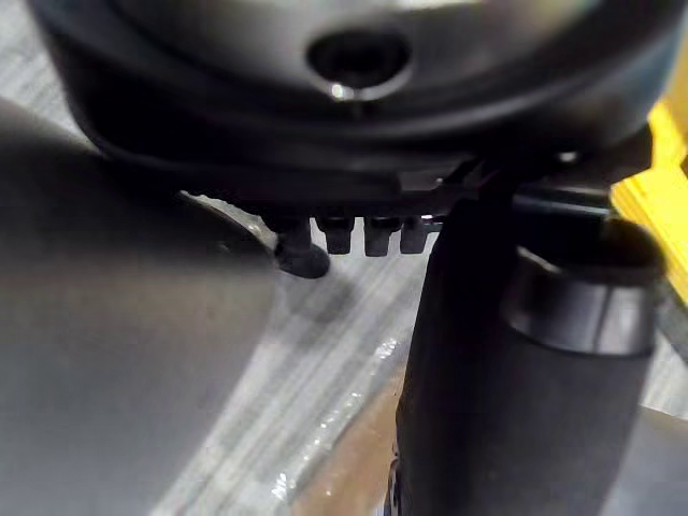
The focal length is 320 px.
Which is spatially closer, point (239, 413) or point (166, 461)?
point (166, 461)

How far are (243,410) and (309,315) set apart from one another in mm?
227

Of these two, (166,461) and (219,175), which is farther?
(166,461)

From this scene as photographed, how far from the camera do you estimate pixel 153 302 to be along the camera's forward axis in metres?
0.062

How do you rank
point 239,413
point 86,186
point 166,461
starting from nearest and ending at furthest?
1. point 86,186
2. point 166,461
3. point 239,413

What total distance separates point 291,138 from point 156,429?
8.2cm

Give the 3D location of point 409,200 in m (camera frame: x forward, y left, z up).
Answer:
(0.074, -0.012, 0.017)

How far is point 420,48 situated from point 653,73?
1.12 inches

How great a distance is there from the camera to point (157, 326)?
2.52 inches

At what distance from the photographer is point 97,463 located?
6.4 cm

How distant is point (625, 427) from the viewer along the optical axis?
4.6 centimetres

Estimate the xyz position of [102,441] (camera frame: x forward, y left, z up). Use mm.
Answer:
(66, 53, -34)

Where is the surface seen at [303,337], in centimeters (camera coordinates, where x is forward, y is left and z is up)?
(64.5, 11.1, -12.4)

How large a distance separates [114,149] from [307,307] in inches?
23.27

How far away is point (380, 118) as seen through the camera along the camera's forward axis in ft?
0.157

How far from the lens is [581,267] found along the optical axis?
0.038m

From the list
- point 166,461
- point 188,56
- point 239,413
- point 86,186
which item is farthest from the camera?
point 239,413

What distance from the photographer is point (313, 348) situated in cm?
65.5

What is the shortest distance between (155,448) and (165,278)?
0.049m

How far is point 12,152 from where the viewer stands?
0.203ft

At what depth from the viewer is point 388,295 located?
0.681 meters

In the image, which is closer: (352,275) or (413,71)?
(413,71)
